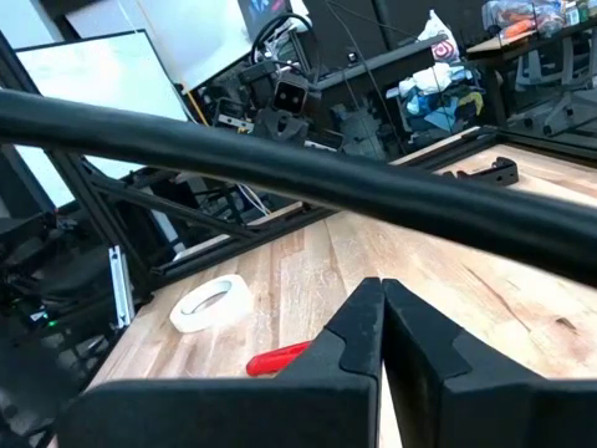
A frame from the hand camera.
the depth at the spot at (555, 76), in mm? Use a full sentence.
In this image, the depth of the spot at (555, 76) is roughly 2821 millimetres.
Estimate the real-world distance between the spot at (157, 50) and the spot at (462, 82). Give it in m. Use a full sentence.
The real-world distance between the spot at (157, 50) and the spot at (462, 82) is approximately 2.343 metres.
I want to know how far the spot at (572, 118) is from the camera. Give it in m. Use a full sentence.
From where the picture was taken, the spot at (572, 118) is about 2.946 metres away.
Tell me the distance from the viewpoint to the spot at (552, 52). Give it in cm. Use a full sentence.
The spot at (552, 52) appears at a camera distance of 274.1 centimetres.
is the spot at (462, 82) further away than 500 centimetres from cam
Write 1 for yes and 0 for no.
0
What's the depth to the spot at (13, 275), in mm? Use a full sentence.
The camera sees the spot at (13, 275) at a depth of 787 millimetres.
